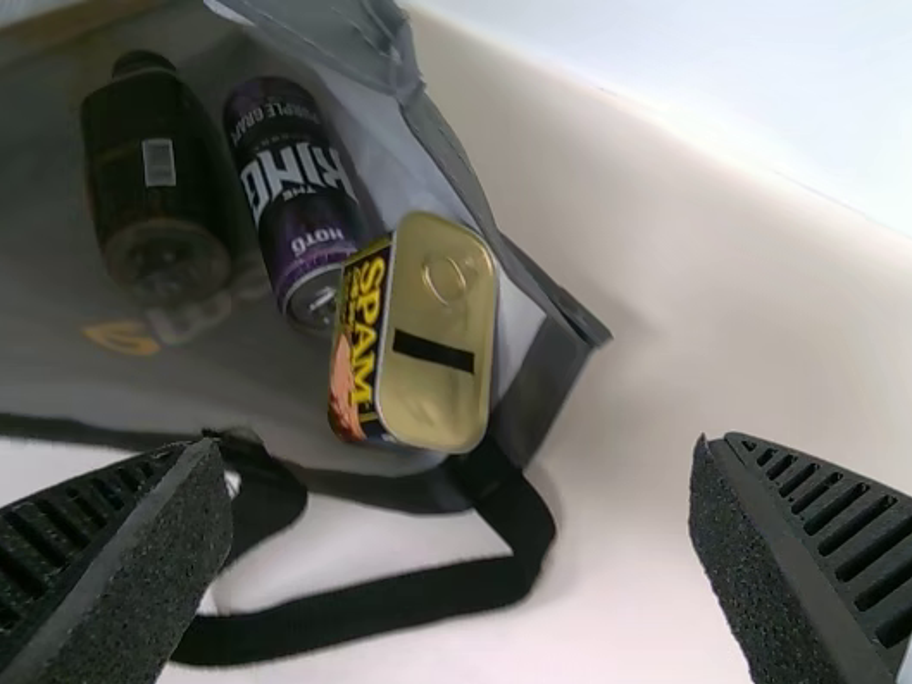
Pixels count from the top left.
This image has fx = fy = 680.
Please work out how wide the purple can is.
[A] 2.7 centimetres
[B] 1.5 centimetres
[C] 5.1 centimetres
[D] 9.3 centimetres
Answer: C
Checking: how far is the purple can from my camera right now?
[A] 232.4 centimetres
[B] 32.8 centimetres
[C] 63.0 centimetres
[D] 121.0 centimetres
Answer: B
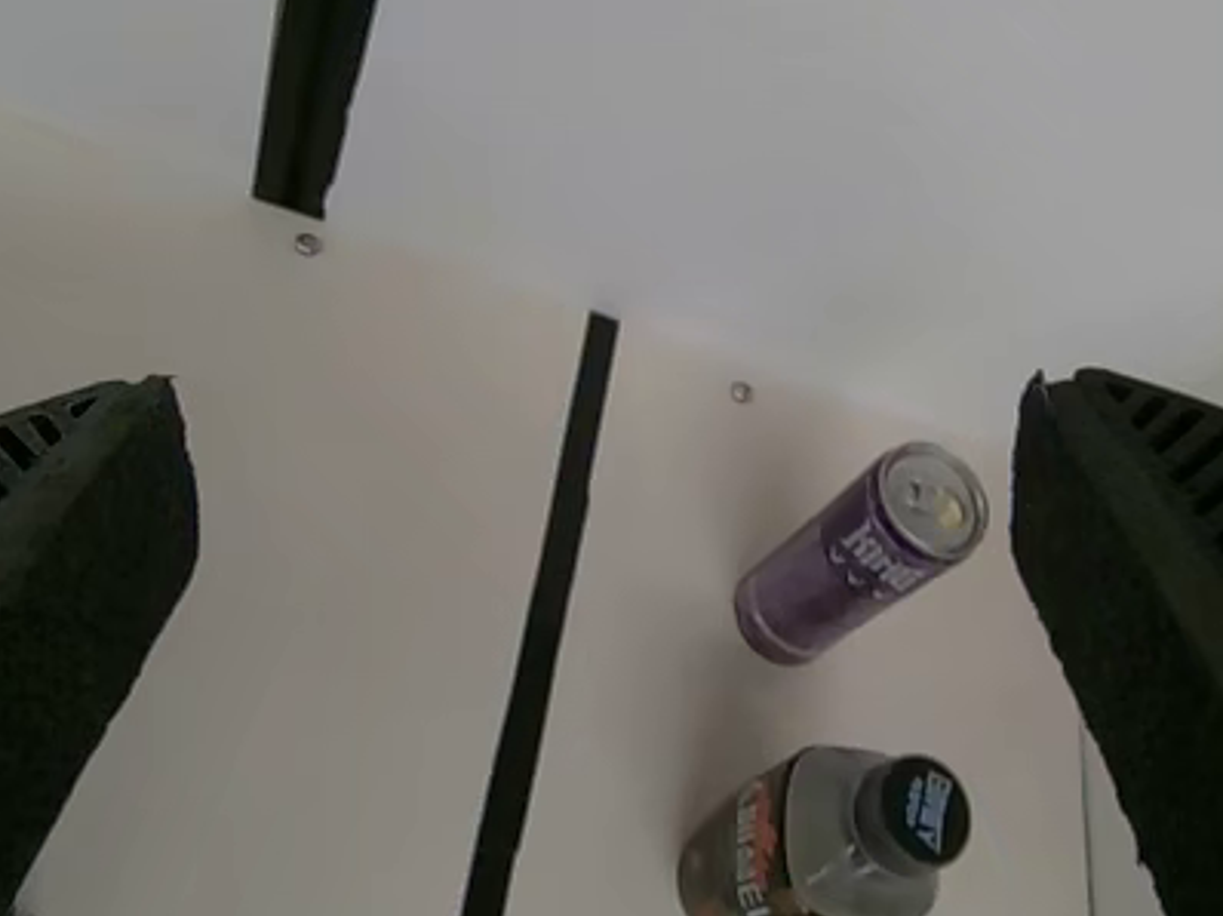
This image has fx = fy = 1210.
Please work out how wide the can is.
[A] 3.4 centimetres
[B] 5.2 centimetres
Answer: B
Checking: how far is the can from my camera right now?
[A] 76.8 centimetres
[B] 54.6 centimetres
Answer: B
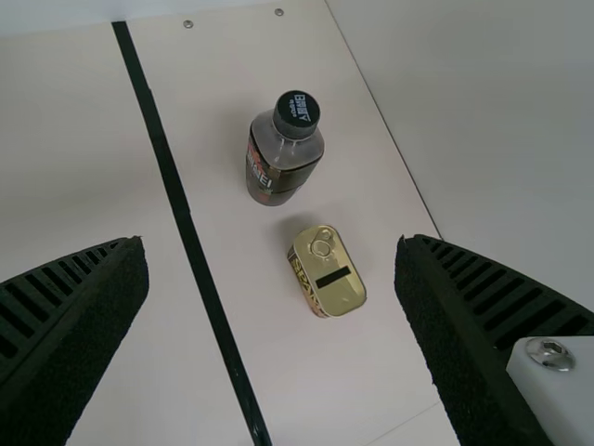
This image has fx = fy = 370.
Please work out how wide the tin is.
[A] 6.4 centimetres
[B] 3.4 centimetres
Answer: A
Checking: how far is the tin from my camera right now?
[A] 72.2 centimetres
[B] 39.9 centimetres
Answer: B
